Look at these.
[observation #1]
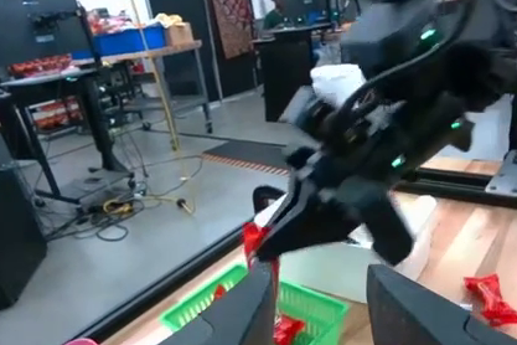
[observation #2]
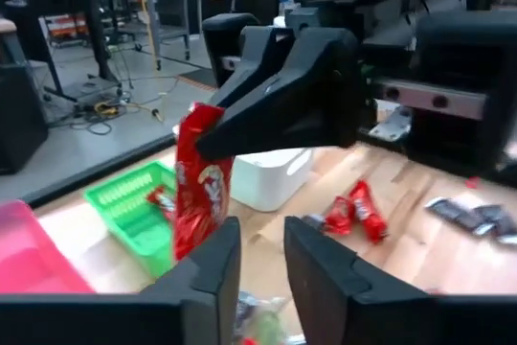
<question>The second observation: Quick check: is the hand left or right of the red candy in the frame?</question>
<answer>left</answer>
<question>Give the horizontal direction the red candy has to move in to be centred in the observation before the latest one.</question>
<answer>left</answer>
